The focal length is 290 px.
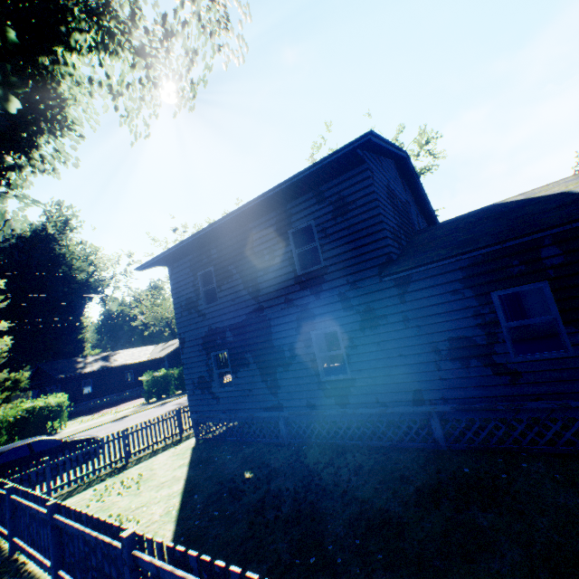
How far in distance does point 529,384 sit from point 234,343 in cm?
899

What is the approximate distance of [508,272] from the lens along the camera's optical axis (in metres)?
6.55

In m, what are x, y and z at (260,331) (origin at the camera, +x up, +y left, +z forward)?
(-1.55, 1.08, 10.68)

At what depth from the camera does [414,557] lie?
4.31m

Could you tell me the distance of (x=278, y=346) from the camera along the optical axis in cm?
1021

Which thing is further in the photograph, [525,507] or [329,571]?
[525,507]

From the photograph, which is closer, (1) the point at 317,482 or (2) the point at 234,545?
(2) the point at 234,545

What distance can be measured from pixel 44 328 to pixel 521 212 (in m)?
62.9

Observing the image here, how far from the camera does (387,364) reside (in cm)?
806

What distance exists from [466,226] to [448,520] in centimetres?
731

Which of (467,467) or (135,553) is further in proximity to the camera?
(467,467)

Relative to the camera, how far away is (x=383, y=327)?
8.14 meters

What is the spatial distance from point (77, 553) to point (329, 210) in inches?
372

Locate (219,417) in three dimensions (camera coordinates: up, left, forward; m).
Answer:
(-5.29, 2.90, 11.97)

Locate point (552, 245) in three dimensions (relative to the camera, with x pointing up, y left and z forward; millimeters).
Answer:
(931, -5578, 6145)

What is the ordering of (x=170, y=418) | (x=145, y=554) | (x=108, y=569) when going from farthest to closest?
(x=170, y=418) → (x=108, y=569) → (x=145, y=554)

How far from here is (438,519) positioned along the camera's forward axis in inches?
195

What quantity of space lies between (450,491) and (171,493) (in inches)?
281

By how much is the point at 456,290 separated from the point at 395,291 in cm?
145

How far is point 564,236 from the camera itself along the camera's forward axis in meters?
6.04

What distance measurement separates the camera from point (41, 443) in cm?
1206

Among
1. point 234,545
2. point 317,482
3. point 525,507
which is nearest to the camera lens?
point 525,507

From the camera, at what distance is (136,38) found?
30.6 ft
